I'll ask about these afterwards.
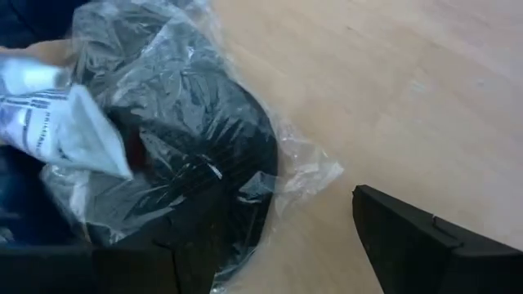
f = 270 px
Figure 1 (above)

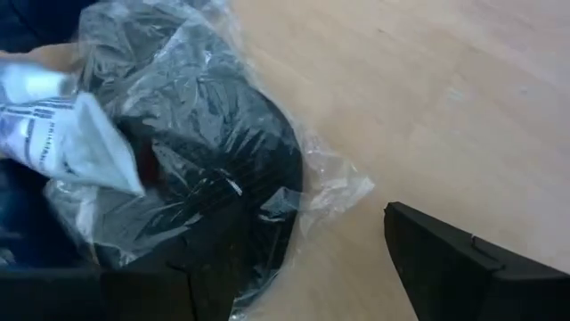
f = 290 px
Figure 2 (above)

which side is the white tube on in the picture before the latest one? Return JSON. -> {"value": "left"}
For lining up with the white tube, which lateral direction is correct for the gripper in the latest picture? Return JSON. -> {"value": "left"}
